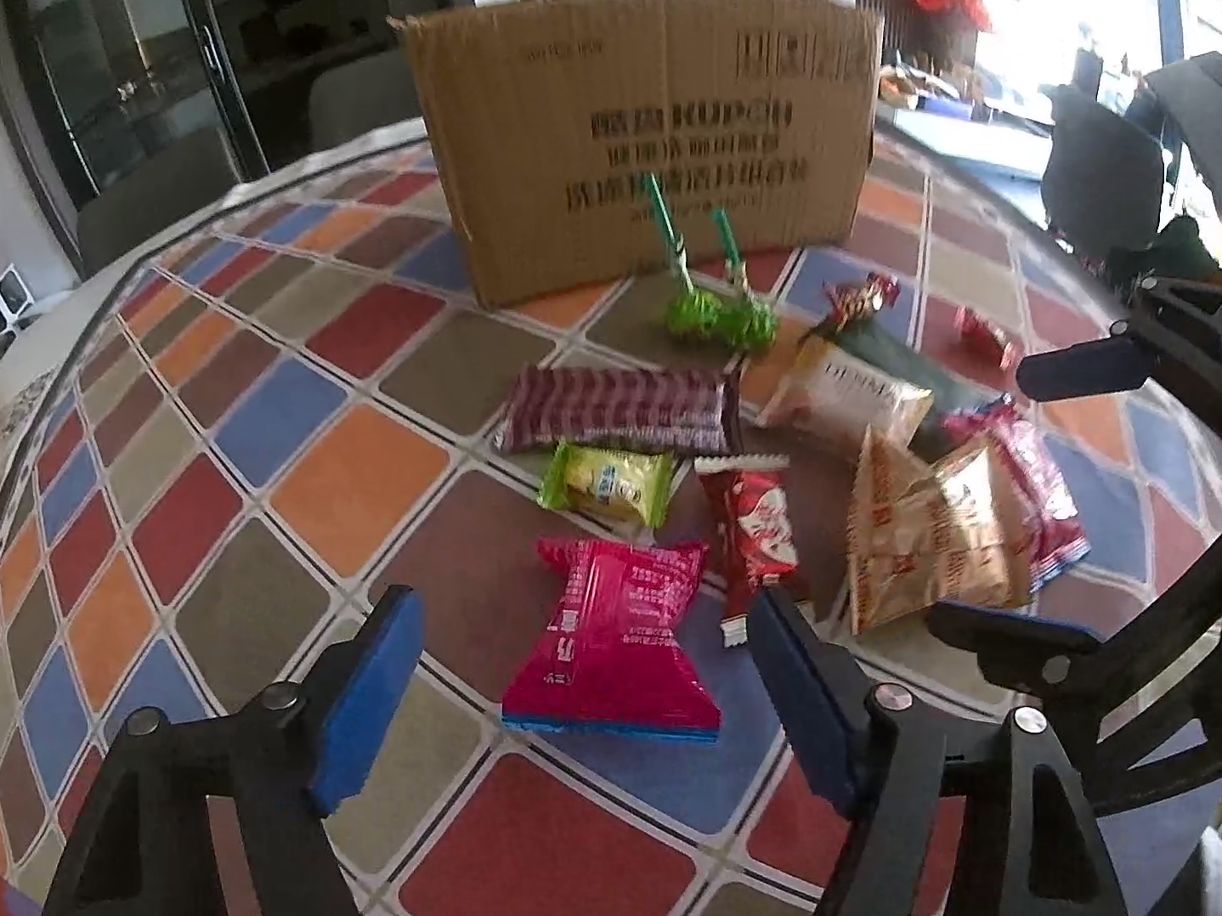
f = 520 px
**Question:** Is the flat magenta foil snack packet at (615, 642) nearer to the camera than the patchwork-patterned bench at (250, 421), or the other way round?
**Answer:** The flat magenta foil snack packet.

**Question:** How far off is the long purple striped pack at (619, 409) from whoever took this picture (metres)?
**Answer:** 0.202 m.

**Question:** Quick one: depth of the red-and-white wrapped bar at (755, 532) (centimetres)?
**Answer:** 15.1 cm.

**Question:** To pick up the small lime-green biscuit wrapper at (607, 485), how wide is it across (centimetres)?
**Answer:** 2.5 cm.

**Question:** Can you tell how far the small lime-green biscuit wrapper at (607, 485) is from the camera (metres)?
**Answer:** 0.174 m.

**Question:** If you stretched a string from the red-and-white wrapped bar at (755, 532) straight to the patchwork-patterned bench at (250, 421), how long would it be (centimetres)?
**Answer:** 24.8 cm.

